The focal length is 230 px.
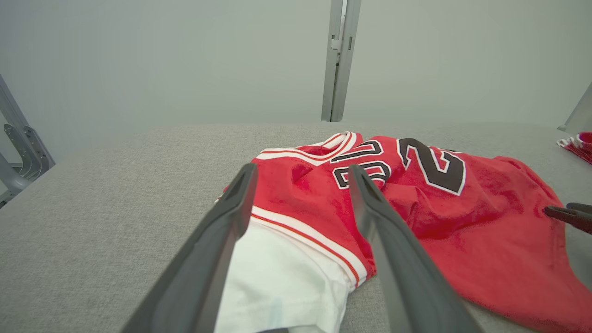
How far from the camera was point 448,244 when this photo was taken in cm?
21.0

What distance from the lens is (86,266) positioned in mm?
188

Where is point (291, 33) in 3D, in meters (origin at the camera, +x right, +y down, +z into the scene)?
(-0.010, -0.350, 0.621)

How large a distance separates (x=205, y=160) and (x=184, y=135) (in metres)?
0.105

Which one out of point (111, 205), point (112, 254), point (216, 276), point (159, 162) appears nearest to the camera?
point (216, 276)

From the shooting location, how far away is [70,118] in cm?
69.4

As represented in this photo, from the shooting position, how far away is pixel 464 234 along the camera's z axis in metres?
0.214

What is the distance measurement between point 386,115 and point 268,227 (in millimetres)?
695

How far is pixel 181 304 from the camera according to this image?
53 mm

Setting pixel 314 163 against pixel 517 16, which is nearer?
pixel 314 163

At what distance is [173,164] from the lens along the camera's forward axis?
309 mm

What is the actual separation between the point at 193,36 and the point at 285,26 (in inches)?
9.97

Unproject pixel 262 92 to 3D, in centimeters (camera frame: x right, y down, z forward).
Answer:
(-10.4, -20.8, 70.5)

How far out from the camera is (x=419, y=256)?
6.2 centimetres

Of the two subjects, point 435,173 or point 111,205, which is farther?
point 111,205

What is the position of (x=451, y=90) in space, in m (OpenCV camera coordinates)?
(0.525, -0.232, 0.748)

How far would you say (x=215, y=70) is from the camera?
65.8 centimetres

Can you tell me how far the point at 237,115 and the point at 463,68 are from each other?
74.4 cm

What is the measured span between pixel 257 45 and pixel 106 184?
51.7cm

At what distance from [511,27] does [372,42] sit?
43.8 cm

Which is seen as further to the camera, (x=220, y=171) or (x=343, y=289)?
(x=220, y=171)

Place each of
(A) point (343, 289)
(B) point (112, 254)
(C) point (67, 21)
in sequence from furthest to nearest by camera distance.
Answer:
(C) point (67, 21)
(B) point (112, 254)
(A) point (343, 289)

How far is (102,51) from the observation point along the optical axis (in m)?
0.604
